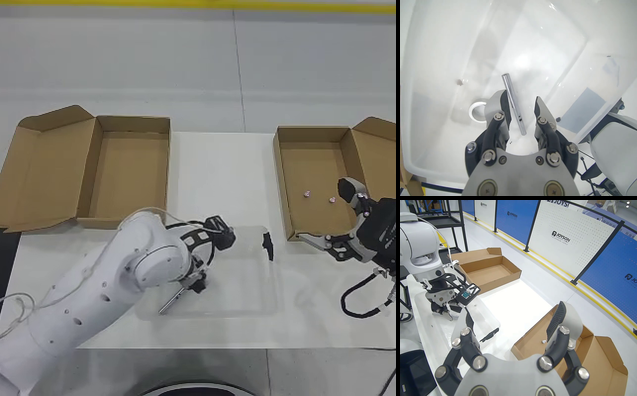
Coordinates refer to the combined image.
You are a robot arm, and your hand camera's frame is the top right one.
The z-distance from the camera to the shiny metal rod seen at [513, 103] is 19.2 cm.
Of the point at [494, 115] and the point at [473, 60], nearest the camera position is the point at [494, 115].
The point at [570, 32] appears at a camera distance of 14.8 cm.
